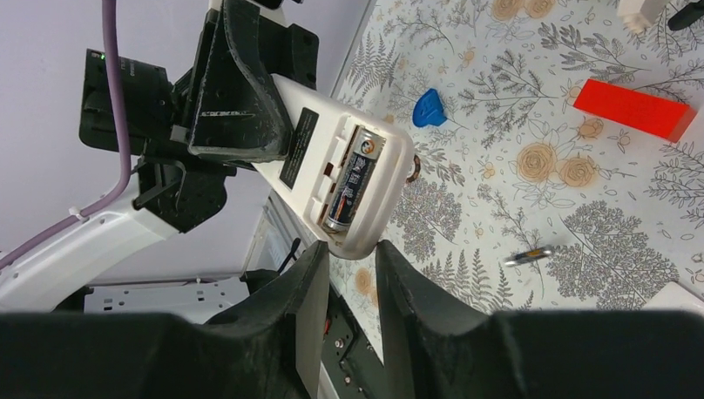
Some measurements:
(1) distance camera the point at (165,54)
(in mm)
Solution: The point at (165,54) sits about 595 mm away.
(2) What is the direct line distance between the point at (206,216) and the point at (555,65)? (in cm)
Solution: It comes to 37 cm.
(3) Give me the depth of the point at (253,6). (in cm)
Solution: Somewhere near 23 cm.
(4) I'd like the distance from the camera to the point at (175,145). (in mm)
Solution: About 317 mm.
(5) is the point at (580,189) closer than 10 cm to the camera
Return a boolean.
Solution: False
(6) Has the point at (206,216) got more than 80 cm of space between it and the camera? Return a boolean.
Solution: False
